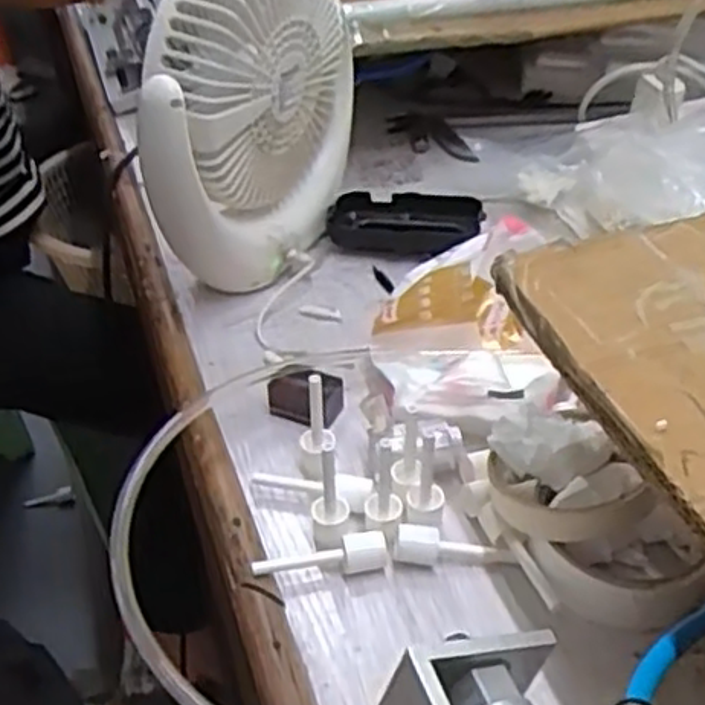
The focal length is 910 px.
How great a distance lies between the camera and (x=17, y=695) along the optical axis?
3.763 feet

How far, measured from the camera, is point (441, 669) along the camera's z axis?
312 millimetres

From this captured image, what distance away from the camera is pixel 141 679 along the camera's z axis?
1099 mm

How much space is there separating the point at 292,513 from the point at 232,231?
8.01 inches

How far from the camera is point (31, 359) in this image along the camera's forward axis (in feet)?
3.333

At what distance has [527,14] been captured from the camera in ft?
2.377

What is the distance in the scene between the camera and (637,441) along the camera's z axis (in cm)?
31.7

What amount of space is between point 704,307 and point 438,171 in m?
0.420

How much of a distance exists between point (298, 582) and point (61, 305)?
64.3 centimetres

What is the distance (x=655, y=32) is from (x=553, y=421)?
54.7 centimetres

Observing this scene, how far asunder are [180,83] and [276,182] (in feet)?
0.379

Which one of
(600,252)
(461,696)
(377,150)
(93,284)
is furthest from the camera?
(93,284)

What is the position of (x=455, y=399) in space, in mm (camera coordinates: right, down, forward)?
(57, 26, 501)

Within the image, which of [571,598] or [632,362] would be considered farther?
[571,598]

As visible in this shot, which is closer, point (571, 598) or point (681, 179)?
point (571, 598)

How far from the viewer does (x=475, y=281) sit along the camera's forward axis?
55.1 centimetres

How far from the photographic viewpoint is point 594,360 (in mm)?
348

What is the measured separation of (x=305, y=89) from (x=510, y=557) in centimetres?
33.8

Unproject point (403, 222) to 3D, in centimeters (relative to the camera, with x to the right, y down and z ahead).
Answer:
(3.8, -9.7, 67.6)

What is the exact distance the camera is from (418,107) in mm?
841

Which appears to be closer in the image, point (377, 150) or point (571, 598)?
point (571, 598)

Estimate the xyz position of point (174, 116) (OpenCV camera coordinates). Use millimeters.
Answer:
(-101, -134, 519)

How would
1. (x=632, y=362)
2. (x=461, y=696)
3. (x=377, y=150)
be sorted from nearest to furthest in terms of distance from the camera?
(x=461, y=696)
(x=632, y=362)
(x=377, y=150)
